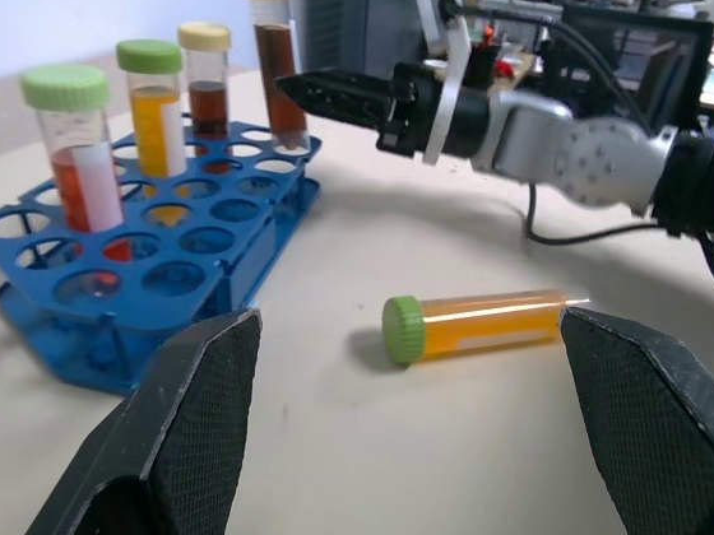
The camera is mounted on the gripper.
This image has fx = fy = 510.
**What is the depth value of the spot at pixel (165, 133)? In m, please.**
About 0.305 meters.

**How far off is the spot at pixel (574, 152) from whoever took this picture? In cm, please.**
Close to 32.4 centimeters.

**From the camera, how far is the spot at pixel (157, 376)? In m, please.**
It's about 0.071 meters away.

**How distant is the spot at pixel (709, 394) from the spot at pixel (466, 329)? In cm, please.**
Looks like 19.3 centimeters.

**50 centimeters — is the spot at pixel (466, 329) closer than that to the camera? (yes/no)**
yes

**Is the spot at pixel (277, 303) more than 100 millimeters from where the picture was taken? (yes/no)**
yes

